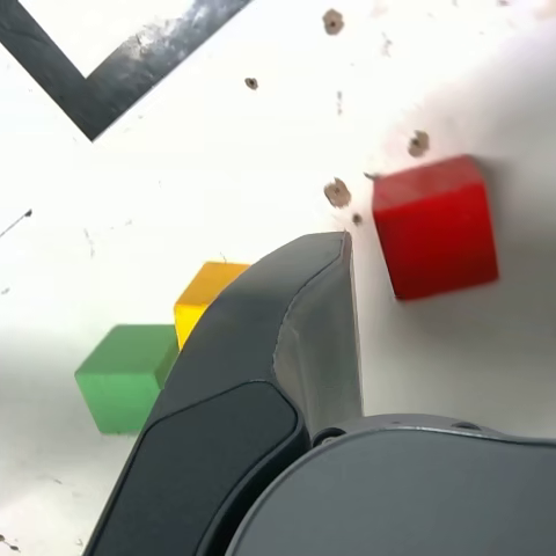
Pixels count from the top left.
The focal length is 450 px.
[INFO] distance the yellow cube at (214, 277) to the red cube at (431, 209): 10.4 centimeters
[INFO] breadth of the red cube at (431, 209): 3.9 centimeters
